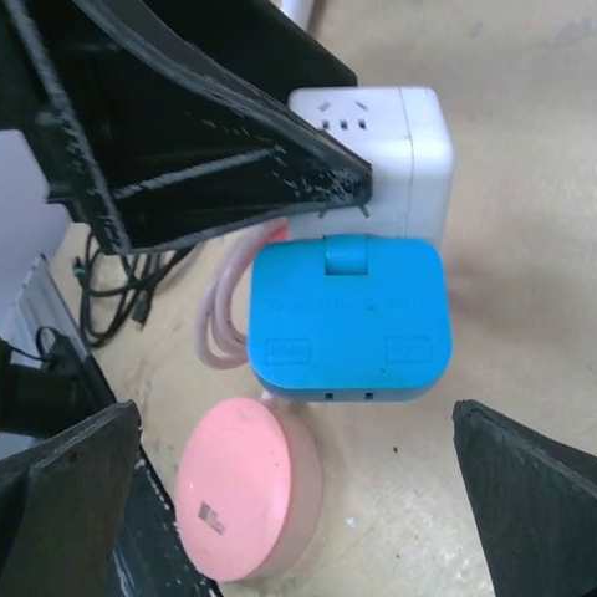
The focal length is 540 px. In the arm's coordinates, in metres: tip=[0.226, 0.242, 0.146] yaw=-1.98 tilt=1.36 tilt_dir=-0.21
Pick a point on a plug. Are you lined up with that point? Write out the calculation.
Plug: at (383, 121)
Going straight down, the gripper lands at: (505, 464)
Error right in the picture ≈ 0.025 m (measured in the arm's xy plane; from this camera angle, the point appears left of the landing spot)
Error up in the picture ≈ 0.097 m
Picture right, in the arm's axes = (cos(yaw), sin(yaw)) = (cos(-1.98), sin(-1.98)) = (-0.398, -0.917)
Picture up, in the arm's axes = (-sin(yaw), cos(yaw)) = (0.917, -0.398)
Move = error right × picture right + error up × picture up = 0.025 × (-0.398, -0.917) + 0.097 × (0.917, -0.398) = (0.079, -0.062) m
Goal = tip + move = (0.226, 0.242) + (0.079, -0.062) = (0.305, 0.180) m
Distance to move = √(0.079² + (-0.062)²) = 0.100 m
Lined up (within 0.02 m)? 0.100 ≥ 0.02, so no
